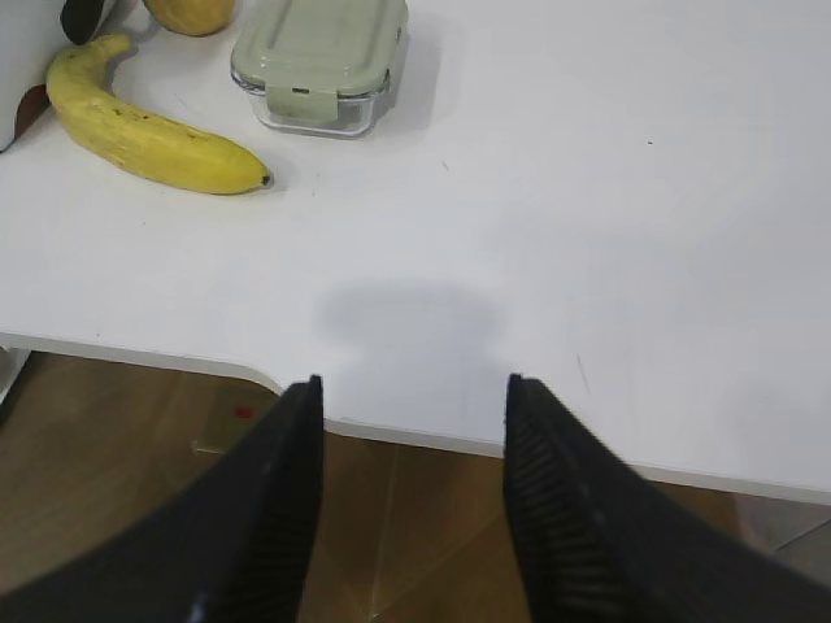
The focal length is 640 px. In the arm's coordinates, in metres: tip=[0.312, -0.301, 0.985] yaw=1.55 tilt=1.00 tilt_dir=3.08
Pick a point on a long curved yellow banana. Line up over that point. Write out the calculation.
Long curved yellow banana: at (162, 149)
Where the gripper would land: (374, 582)
Error right in the picture: about -0.136 m
Error up in the picture: about 0.245 m
Picture right, in the arm's axes = (cos(yaw), sin(yaw)) = (cos(1.55), sin(1.55)) = (0.021, 1.000)
Picture up, in the arm's axes = (-sin(yaw), cos(yaw)) = (-1.000, 0.021)
Move = error right * picture right + error up * picture up = -0.136 * (0.021, 1.000) + 0.245 * (-1.000, 0.021) = (-0.248, -0.131) m
Goal = tip + move = (0.312, -0.301) + (-0.248, -0.131) = (0.064, -0.432) m
Distance to move = sqrt((-0.248)^2 + (-0.131)^2) = 0.280 m
Lined up to begin with (within 0.02 m)? 0.280 >= 0.02, so no
